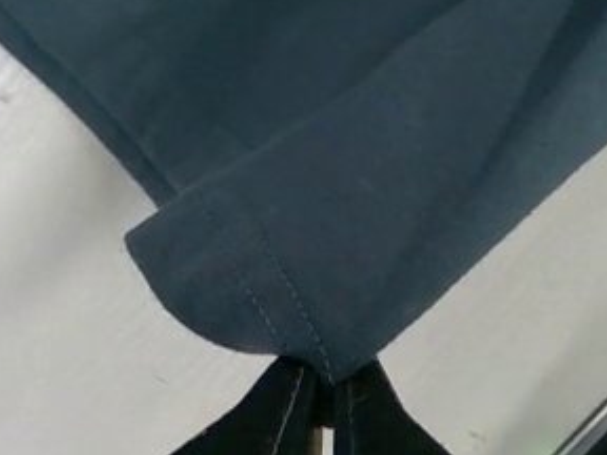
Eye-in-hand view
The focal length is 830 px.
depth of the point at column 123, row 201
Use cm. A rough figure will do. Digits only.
26
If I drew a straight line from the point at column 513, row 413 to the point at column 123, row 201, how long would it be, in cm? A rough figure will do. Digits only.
17
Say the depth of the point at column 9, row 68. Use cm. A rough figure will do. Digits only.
25
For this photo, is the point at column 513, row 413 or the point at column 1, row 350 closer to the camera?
point at column 1, row 350
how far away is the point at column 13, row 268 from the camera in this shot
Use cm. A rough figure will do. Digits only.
26
